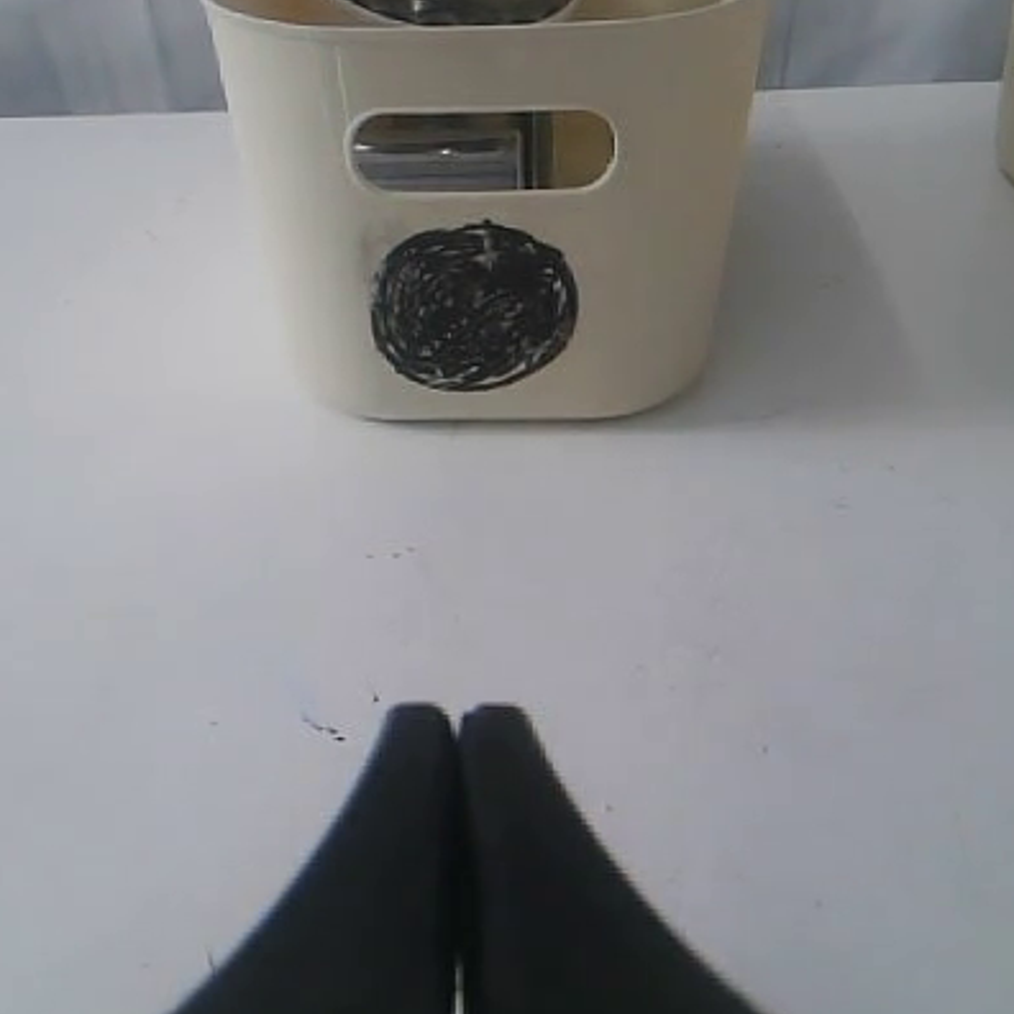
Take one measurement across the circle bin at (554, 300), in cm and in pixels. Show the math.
Actual size ≈ 15.7 cm
Opposite edges: (241, 161), (743, 161)
Size in the image = 743 - 241 = 502 px
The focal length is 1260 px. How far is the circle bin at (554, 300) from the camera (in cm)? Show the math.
Distance from the camera = focal length · actual size / size in the image = 1260 · 15.7 / 502 = 39.4 cm
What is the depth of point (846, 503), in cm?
40.0
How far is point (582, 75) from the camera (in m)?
0.352
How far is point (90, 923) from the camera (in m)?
0.284
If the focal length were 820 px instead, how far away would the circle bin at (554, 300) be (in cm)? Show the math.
Distance from the camera = focal length · actual size / size in the image = 820 · 15.7 / 502 = 25.6 cm
